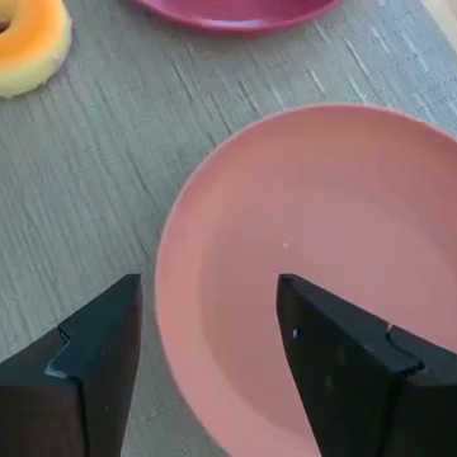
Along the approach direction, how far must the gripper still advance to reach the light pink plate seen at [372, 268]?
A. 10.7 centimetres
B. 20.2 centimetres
A.
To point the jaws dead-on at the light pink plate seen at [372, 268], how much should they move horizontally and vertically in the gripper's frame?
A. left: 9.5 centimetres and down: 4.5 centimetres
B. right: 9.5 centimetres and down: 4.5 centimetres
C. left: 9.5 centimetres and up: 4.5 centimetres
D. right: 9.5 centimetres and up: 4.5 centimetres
B.
